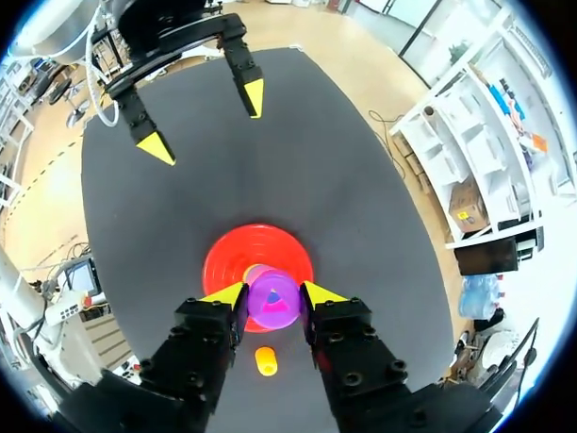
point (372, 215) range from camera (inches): 14.5
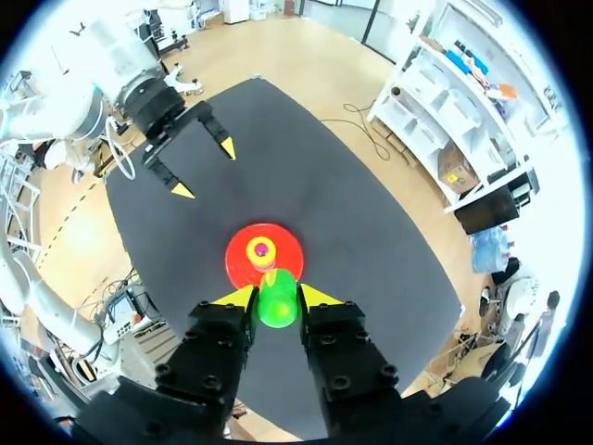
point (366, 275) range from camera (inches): 17.0
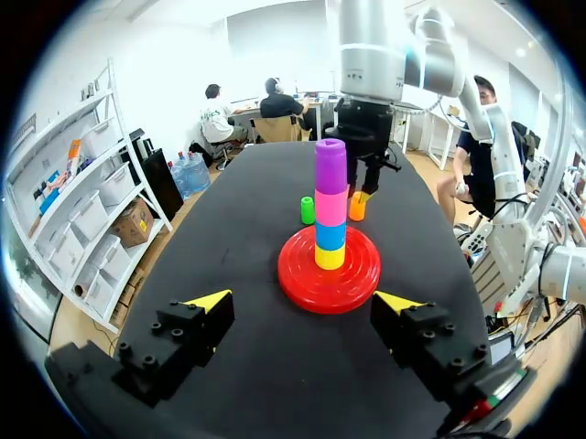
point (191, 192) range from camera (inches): 74.0
